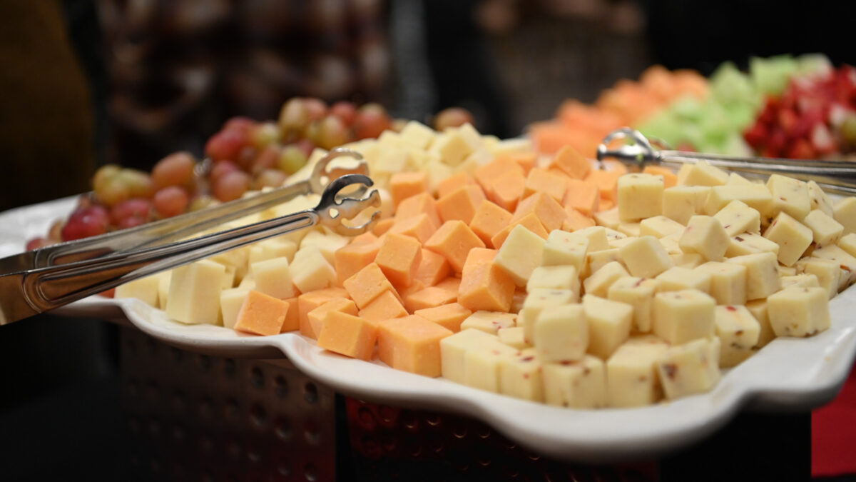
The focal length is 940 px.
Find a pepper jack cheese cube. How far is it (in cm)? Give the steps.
Location: (689, 368)
Endpoints: (663, 385), (719, 349)
Size in the image = √((719 − 663)² + (385 − 349)²) = 67 px
Physical size ≈ 2.0 cm
Depth = focal length × physical size / size in the image = 940 × 2.0 / 67 = 28.1 cm
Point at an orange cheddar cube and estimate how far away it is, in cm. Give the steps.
Location: (411, 345)
Endpoints: (377, 333), (439, 353)
Size in the image = √((439 − 377)² + (353 − 333)²) = 65 px
Physical size ≈ 2.3 cm
Depth = focal length × physical size / size in the image = 940 × 2.3 / 65 = 33.3 cm
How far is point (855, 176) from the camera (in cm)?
40.4
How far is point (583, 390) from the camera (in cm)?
28.6
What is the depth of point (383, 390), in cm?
30.6
